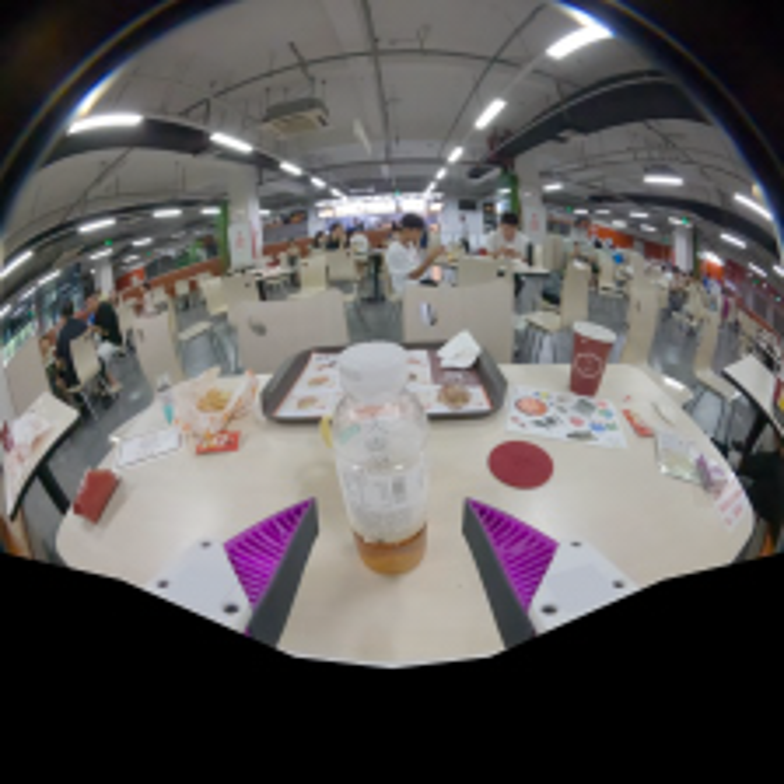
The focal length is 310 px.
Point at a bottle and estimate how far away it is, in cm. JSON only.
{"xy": [379, 428], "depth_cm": 17.1}
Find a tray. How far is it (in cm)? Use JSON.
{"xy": [491, 376], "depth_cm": 52.5}
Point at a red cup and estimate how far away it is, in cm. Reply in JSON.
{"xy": [593, 344], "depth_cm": 44.2}
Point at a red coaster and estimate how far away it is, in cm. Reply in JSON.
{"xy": [519, 463], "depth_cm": 36.4}
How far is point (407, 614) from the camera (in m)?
0.210
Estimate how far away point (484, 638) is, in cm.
17.8
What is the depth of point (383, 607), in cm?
21.8
